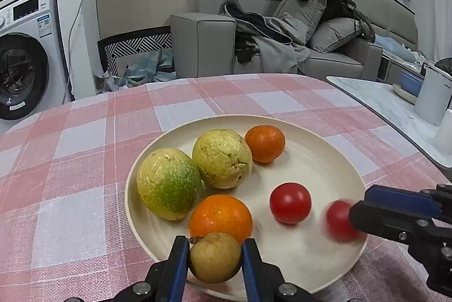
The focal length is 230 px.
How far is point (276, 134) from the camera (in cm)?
20.9
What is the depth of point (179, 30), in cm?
112.7
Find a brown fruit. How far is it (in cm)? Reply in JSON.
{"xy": [215, 257], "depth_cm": 10.7}
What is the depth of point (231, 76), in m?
0.43
